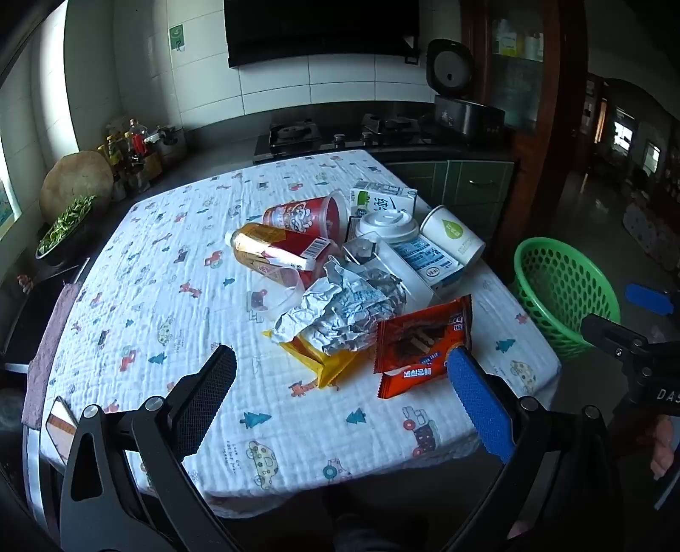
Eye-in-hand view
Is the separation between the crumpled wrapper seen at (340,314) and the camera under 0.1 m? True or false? False
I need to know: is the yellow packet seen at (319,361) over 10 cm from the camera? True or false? True
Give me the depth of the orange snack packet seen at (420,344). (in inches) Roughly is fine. Approx. 9 in
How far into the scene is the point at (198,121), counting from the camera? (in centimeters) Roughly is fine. Approx. 98 cm
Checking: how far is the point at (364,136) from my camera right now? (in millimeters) Approx. 883 mm
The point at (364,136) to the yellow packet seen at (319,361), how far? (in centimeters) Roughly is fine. Approx. 88 cm
